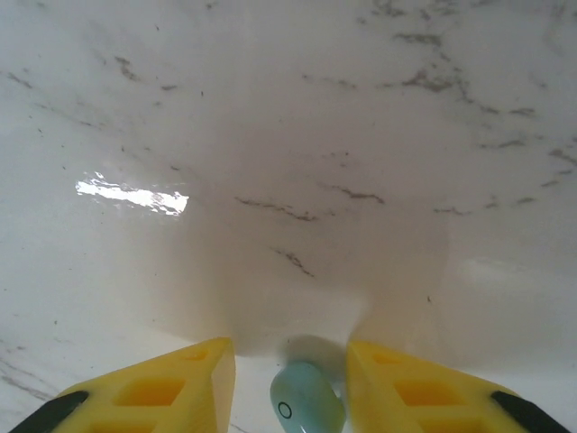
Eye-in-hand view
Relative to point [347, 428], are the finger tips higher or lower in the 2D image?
Higher
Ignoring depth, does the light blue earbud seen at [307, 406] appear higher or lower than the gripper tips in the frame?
Lower
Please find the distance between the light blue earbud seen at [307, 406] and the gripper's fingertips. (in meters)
Around 0.013 meters
